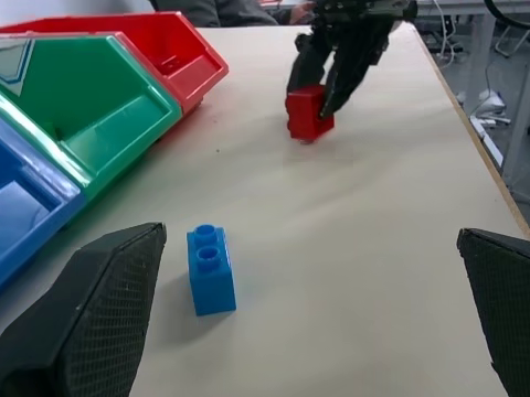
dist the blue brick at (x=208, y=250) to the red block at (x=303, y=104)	160 millimeters
